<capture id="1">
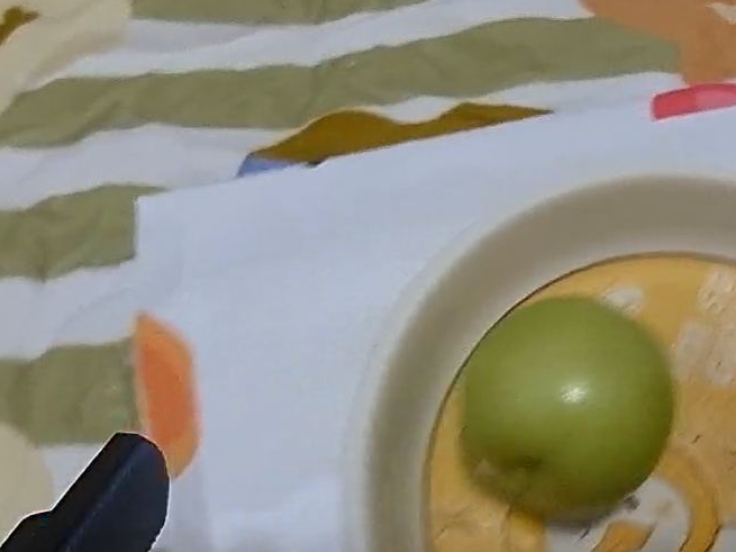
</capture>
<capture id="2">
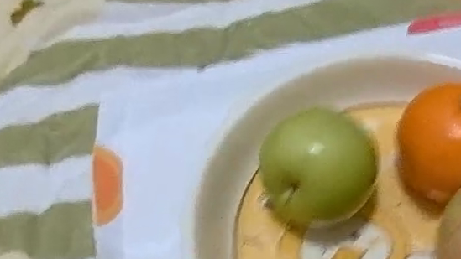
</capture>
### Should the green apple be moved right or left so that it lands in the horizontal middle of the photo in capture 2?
Left.

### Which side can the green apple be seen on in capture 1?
Right.

